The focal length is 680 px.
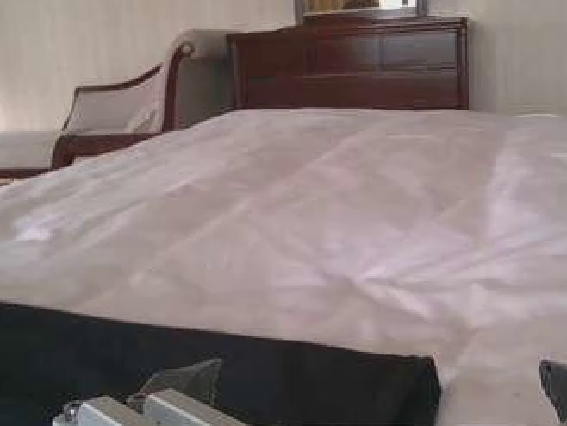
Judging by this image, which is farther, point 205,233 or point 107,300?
point 205,233

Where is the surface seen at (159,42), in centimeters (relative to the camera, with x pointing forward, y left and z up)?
(397.6, 70.5, 98.2)

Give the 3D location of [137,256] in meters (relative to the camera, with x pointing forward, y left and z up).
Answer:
(0.630, 0.132, -0.040)

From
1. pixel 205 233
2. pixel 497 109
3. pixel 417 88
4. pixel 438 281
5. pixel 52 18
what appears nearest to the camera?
pixel 438 281

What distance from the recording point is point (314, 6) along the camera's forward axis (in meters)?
3.609

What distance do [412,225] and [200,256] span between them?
8.03 inches

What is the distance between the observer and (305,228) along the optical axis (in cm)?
66.1

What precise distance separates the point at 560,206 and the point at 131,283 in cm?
40.2

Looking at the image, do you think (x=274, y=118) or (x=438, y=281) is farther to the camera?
(x=274, y=118)

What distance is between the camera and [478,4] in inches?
132.90

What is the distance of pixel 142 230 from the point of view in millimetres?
692

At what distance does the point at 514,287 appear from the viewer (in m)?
0.485

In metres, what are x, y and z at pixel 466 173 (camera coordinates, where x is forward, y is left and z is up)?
(0.833, -0.231, 0.050)

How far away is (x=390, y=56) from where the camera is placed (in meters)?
3.128

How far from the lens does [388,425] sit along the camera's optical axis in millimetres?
311

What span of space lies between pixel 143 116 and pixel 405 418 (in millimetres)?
3247

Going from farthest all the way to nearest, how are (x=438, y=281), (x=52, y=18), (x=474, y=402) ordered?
1. (x=52, y=18)
2. (x=438, y=281)
3. (x=474, y=402)

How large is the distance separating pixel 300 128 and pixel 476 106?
8.007ft

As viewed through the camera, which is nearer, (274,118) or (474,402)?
(474,402)

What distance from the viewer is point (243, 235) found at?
659 mm

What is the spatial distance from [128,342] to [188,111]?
301.2cm

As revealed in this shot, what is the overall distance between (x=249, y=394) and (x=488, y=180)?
0.517 m

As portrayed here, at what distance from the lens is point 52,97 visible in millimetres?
4283
